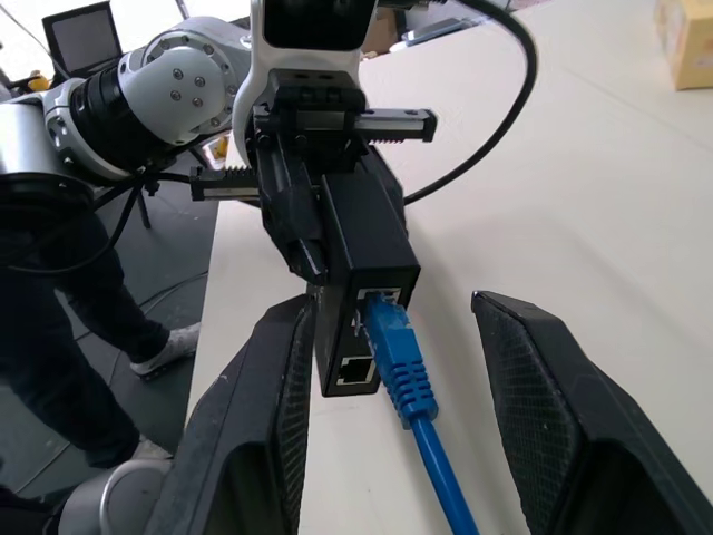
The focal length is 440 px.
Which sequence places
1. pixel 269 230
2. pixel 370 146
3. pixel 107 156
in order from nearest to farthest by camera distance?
1. pixel 269 230
2. pixel 370 146
3. pixel 107 156

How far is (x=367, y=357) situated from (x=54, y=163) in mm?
228

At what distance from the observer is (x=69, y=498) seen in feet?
1.148

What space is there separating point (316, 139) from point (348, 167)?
1.7 cm

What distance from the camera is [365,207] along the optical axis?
13.1 centimetres

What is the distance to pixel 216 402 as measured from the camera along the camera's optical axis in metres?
0.064

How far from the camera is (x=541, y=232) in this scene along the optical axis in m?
0.293

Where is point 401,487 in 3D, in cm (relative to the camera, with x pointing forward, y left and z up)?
(19.6, -2.3, -9.9)

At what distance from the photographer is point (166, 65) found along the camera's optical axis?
0.730 ft

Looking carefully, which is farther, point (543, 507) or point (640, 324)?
point (640, 324)

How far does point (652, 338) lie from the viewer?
221mm

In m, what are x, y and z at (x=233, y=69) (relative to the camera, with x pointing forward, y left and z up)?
(0.228, 0.061, 0.103)

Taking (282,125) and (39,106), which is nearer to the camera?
(282,125)

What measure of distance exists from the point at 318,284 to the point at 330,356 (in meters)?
0.023

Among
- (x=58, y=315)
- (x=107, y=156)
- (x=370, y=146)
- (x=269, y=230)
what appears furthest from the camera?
(x=58, y=315)

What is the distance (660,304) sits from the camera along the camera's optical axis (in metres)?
0.233

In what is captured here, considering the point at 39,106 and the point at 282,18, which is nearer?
the point at 282,18

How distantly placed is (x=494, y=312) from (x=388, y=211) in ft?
0.168

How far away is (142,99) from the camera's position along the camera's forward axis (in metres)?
0.233

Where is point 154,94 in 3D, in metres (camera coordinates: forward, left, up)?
(0.230, 0.104, 0.092)

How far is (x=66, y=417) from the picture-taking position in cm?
88.3

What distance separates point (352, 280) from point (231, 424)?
0.202 ft

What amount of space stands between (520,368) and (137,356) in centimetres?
121.4
